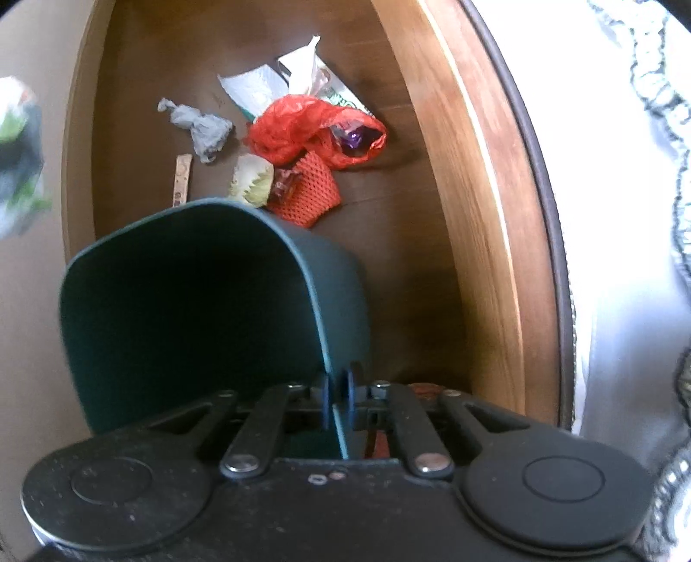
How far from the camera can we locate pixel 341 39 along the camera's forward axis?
0.36m

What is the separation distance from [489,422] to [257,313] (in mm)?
263

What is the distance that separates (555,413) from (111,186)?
61.2 cm

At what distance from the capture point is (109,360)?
0.571ft

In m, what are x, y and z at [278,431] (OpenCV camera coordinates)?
(-0.015, 0.032, 0.069)

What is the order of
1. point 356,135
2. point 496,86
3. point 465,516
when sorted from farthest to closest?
point 356,135 > point 496,86 > point 465,516

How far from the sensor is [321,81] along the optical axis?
0.30 metres

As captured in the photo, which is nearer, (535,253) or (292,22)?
(535,253)

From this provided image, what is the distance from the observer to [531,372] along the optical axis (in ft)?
0.51

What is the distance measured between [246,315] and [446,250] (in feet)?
0.80

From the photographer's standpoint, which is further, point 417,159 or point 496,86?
point 417,159

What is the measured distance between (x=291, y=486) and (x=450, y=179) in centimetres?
21.2

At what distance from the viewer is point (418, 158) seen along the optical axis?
370mm

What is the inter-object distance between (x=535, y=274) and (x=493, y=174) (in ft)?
0.19

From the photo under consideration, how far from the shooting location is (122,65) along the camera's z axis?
0.37 meters

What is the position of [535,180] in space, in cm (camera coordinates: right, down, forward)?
(10.0, -5.8, 13.9)

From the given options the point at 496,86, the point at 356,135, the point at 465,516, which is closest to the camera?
the point at 465,516

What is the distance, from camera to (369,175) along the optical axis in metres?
0.37

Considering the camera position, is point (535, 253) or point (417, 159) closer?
point (535, 253)

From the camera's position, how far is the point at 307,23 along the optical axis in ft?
1.18

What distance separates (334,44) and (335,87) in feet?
0.43

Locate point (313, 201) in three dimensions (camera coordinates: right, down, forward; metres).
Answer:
(-0.035, -0.104, 0.360)

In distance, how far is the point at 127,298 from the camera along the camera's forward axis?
19.4 cm
